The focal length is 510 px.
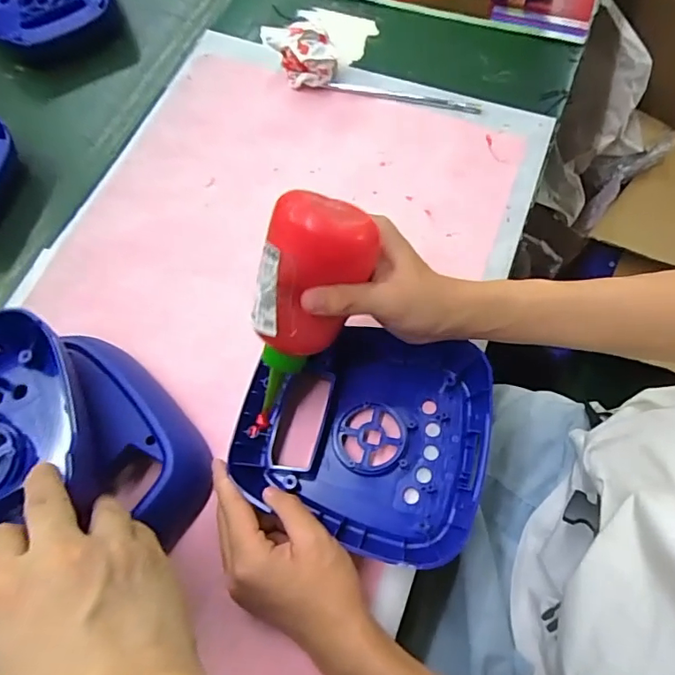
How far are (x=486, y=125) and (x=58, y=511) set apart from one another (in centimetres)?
50.8

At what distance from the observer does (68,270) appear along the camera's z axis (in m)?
0.477

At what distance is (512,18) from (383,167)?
0.270 m

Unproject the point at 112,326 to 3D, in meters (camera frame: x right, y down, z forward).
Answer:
(-0.195, -0.008, 0.463)

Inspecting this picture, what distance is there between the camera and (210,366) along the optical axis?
0.447 metres

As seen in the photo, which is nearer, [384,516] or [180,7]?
[384,516]

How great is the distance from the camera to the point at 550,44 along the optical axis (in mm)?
583

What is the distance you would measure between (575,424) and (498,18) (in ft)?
1.558

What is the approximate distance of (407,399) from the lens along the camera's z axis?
1.342 feet

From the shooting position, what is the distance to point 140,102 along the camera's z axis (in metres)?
0.580

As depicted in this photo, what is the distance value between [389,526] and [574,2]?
2.071 ft

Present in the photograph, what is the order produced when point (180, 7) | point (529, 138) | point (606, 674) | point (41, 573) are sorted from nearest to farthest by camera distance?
point (41, 573), point (606, 674), point (529, 138), point (180, 7)

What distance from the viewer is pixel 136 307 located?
474 millimetres

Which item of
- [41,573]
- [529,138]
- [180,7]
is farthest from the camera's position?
[180,7]

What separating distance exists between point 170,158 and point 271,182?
10.3 centimetres

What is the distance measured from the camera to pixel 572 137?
100.9cm

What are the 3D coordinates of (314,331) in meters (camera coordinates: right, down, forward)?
(-0.014, -0.003, 0.329)

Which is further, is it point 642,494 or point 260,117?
point 260,117

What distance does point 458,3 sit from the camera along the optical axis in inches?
24.12

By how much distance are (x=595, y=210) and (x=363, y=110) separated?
71.0cm

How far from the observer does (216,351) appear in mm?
454

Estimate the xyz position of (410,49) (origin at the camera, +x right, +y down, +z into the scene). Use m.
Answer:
(0.084, -0.323, 0.589)

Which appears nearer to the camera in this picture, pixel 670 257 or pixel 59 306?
pixel 59 306
